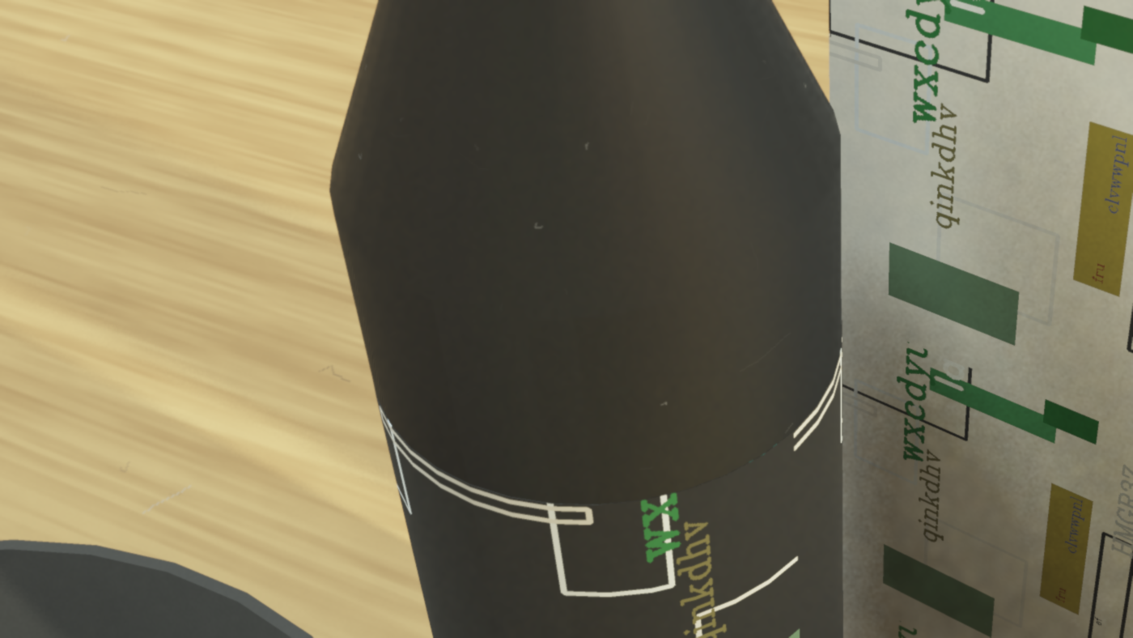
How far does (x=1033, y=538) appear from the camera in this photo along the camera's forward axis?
333 millimetres

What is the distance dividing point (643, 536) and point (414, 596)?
195mm

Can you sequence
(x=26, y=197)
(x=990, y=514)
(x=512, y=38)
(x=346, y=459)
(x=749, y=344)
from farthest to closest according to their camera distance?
(x=26, y=197) → (x=346, y=459) → (x=990, y=514) → (x=749, y=344) → (x=512, y=38)

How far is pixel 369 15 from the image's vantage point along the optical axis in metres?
0.67

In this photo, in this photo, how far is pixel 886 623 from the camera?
0.38 metres

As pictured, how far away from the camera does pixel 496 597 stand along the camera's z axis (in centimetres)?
28.0

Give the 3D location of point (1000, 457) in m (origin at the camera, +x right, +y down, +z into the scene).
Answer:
(0.080, 0.025, 0.326)

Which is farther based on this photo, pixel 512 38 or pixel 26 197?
pixel 26 197

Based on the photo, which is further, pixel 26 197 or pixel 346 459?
pixel 26 197

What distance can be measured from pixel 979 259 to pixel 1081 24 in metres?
0.05

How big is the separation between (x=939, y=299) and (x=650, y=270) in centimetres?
9.6

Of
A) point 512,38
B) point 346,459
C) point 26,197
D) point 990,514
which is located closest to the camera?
point 512,38

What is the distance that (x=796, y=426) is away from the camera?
26.6 centimetres

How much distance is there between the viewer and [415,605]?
1.460ft

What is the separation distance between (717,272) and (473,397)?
0.04 m

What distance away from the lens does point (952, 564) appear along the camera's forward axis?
353 mm

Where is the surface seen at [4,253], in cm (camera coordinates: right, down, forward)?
(-18.3, -2.1, 57.7)

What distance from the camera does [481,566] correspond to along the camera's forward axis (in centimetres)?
27.6

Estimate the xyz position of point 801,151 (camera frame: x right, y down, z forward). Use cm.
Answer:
(3.2, -2.3, 24.5)

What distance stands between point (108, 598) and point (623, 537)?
0.613ft

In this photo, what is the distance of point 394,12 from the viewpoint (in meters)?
0.24

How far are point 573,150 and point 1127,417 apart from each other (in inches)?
4.88

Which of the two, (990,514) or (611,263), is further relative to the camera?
(990,514)
